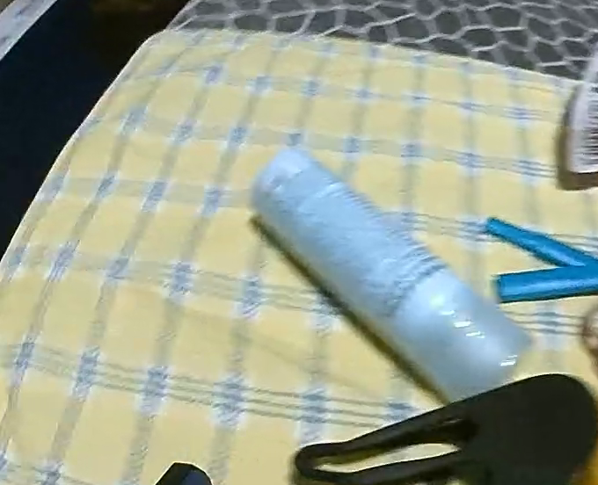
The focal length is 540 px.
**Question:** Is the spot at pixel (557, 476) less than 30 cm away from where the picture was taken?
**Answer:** yes

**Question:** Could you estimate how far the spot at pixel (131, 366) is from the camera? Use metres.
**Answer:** 0.192 m

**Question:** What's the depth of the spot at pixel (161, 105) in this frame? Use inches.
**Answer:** 11.4 in

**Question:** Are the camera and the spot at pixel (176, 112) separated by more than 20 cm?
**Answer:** yes

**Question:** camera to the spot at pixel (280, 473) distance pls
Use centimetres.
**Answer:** 16.5 cm

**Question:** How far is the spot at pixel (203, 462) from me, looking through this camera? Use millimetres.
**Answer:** 169 mm

